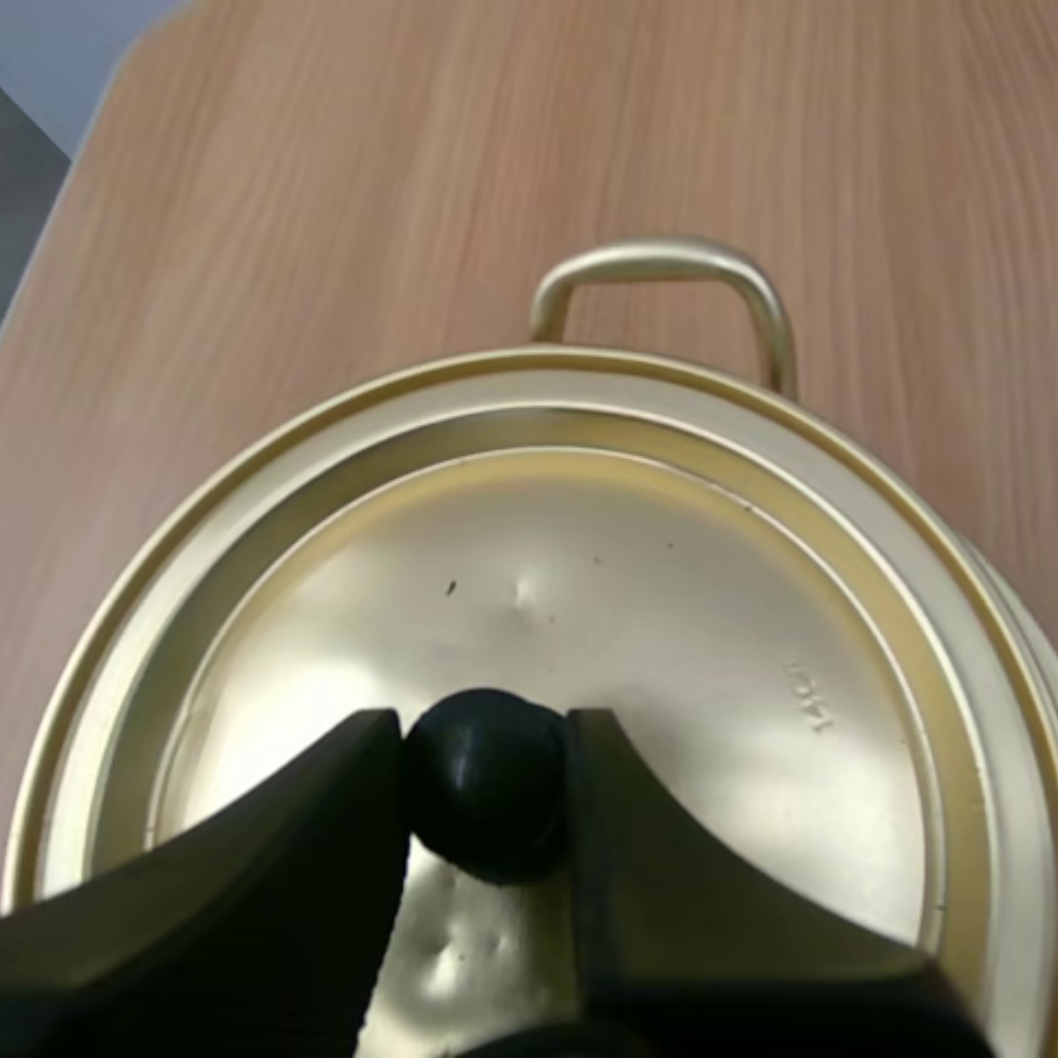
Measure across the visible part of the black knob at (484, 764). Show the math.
Real size ≈ 2.7 cm
Endpoints: (484, 688), (484, 880)
Apparent size = 880 - 688 = 192 px
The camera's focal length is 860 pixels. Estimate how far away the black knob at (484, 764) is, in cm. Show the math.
Depth = focal length · real size / apparent size = 860 · 2.7 / 192 = 12.1 cm
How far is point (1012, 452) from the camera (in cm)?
23.1
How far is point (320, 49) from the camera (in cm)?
33.7
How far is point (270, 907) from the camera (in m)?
0.077
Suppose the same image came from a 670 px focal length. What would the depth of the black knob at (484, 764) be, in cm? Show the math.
Depth = focal length · real size / apparent size = 670 · 2.7 / 192 = 9.4 cm
